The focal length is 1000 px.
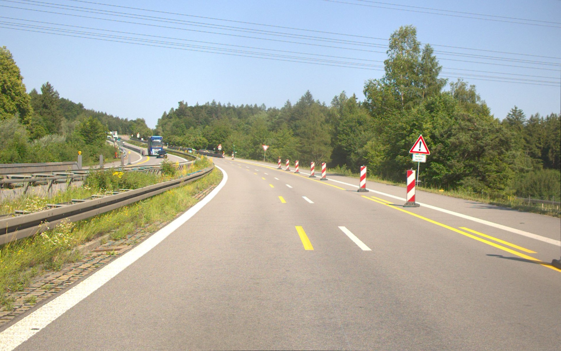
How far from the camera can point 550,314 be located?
9.70 m

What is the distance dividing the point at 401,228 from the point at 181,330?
41.7 feet

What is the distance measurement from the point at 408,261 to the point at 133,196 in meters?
9.01

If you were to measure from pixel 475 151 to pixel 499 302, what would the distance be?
1765 inches

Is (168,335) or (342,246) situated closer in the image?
(168,335)

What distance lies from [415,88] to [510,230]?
56.7 meters

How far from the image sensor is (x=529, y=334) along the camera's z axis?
8601mm

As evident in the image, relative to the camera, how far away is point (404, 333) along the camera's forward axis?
861cm

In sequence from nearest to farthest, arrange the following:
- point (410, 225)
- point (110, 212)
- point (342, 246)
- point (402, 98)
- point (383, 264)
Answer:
point (383, 264)
point (342, 246)
point (110, 212)
point (410, 225)
point (402, 98)

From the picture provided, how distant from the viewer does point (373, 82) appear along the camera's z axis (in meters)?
79.3

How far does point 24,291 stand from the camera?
10946mm

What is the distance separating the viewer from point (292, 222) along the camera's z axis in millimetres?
22757

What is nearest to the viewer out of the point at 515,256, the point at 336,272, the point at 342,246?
the point at 336,272

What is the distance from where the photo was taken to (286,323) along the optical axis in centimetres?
903

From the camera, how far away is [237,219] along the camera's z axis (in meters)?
23.7

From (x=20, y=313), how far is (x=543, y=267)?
7.48 meters

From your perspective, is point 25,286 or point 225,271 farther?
point 225,271

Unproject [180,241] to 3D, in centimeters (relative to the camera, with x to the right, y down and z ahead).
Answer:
(-175, 122, 1776)

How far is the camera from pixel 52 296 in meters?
10.5

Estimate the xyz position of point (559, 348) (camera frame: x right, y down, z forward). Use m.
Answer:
(2.24, 1.39, 7.98)

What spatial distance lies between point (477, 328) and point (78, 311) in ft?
12.4

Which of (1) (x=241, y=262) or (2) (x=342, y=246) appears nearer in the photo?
(1) (x=241, y=262)

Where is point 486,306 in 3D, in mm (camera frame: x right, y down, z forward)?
(2102, 1358, 10150)
